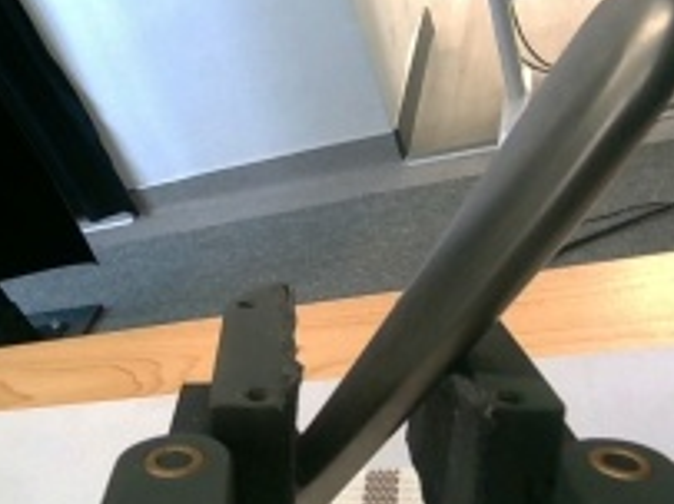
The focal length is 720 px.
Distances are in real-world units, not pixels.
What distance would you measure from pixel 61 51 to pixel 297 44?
59.7cm

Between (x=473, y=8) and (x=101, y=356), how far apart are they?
2208 millimetres

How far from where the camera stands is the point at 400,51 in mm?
1894

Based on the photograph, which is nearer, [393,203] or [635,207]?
[635,207]

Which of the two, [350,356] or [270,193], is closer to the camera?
[350,356]

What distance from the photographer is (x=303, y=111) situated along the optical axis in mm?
1738

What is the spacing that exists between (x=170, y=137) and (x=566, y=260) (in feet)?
3.437

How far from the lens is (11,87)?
1.756 m

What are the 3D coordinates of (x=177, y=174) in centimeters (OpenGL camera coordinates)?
(-42.7, 20.6, -192.0)

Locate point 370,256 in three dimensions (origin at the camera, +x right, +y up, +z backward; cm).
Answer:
(6.5, -1.2, -148.1)

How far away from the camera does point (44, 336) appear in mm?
1608

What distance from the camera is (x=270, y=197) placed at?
5.977ft

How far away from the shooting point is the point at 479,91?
1899mm

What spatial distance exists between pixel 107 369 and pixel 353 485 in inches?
7.23

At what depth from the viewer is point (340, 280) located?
144.7 centimetres

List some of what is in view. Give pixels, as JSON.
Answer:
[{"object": "dark knife", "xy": [516, 193]}]

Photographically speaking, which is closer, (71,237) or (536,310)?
(536,310)

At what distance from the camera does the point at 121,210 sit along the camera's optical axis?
6.523 feet
